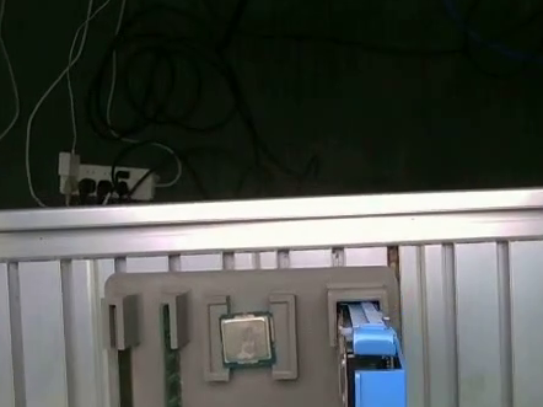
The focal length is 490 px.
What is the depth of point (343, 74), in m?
1.18
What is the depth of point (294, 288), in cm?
34.4
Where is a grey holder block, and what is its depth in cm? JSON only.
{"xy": [307, 292], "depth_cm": 34.5}
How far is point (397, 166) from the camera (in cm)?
118.1
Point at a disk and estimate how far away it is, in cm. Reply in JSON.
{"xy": [378, 395], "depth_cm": 19.4}
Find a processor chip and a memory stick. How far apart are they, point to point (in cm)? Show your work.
Processor chip: at (246, 339), depth ~ 33.3 cm
Memory stick: at (172, 385), depth ~ 32.9 cm
Offset across the image ~ 5.8 cm
Depth offset = 33.3 - 32.9 = 0.4 cm
Straight-line distance = sqrt(offset across the image**2 + depth offset**2) = sqrt(5.8**2 + 0.4**2) = 5.8 cm
